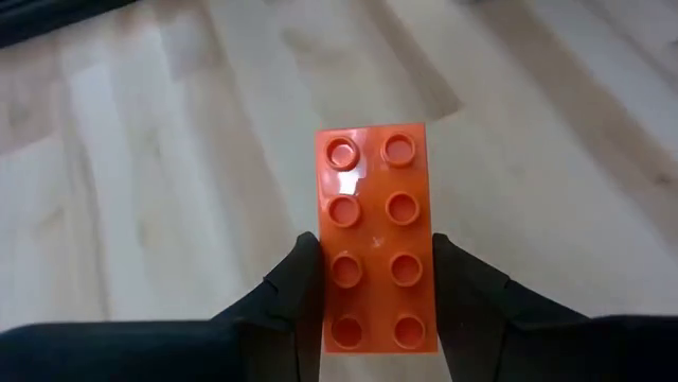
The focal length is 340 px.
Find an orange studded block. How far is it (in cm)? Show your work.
Pixel: (371, 158)
Edge pixels: (368, 127), (381, 353)
Size in the image = sqrt((381 - 368)^2 + (353 - 127)^2) = 226 px
Actual size: about 6.3 cm
Distance = focal length * actual size / size in the image = 340 * 6.3 / 226 = 9.5 cm
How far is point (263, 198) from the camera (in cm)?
20.3
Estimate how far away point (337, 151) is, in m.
0.100
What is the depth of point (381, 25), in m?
0.249
